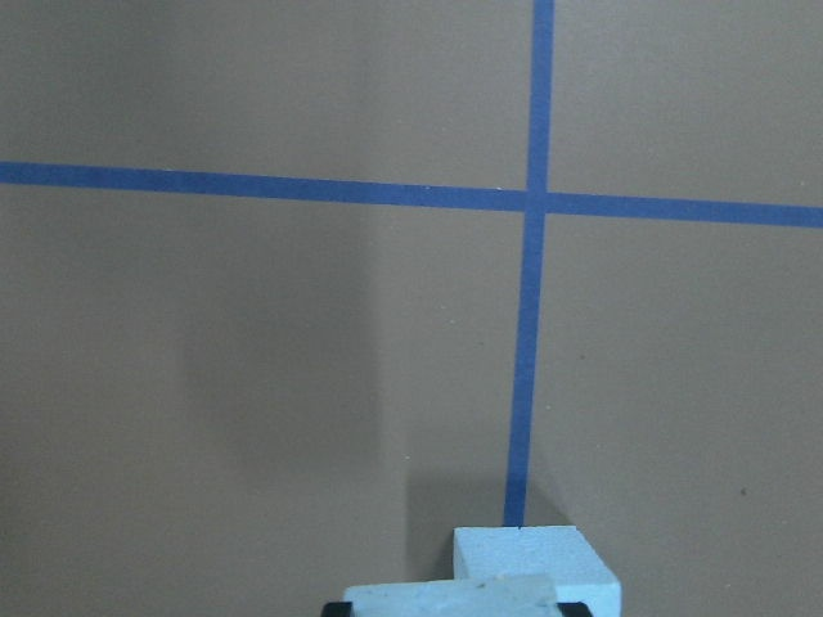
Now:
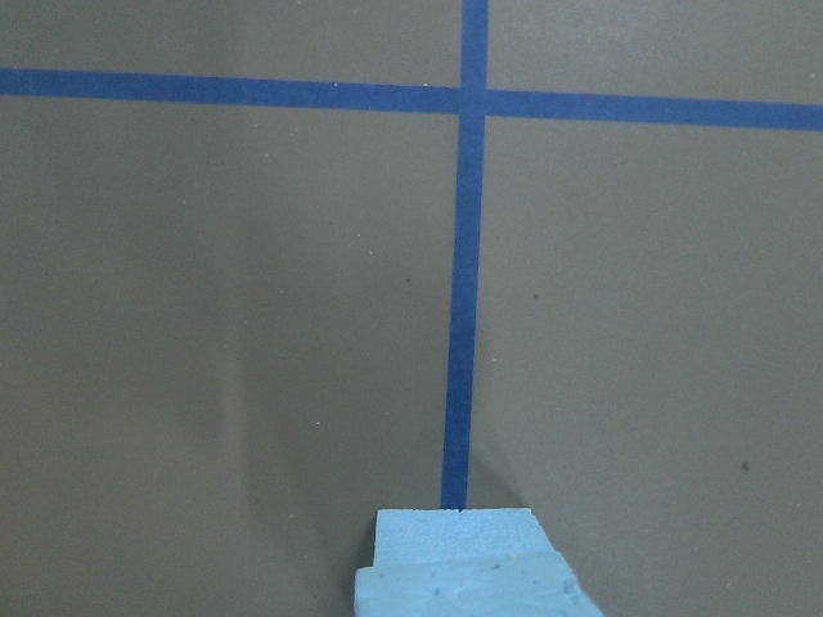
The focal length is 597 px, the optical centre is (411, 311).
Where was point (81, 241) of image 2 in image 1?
[137, 288]
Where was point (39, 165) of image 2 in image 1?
[101, 222]
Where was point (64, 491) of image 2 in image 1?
[118, 504]
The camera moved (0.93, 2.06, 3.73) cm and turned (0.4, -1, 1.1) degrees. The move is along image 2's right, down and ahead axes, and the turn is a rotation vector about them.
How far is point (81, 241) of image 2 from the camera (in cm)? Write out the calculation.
Match in image 1: (137, 288)
Lens distortion: small
With the camera's turn undone = (137, 288) rotated by (-0.4, 1, -1.1) degrees = (149, 297)
Disparity in x = 149 - 81 = 68 px
Pixels from centre = 149 - 411 = -262 px
Depth = (focal length * move right - pixels from centre * move ahead) / disparity = (597 * 0.93 - (-262) * 3.73) / 68 = (555.21 - (-977.26)) / 68 = 1532.47 / 68 = 22.5 cm
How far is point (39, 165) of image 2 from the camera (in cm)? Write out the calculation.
Match in image 1: (101, 222)
Lens distortion: small
With the camera's turn undone = (101, 222) rotated by (-0.4, 1, -1.1) degrees = (113, 233)
Disparity in x = 113 - 39 = 74 px
Pixels from centre = 113 - 411 = -298 px
Depth = (focal length * move right - pixels from centre * move ahead) / disparity = (597 * 0.93 - (-298) * 3.73) / 74 = (555.21 - (-1111.54)) / 74 = 1666.75 / 74 = 22.5 cm
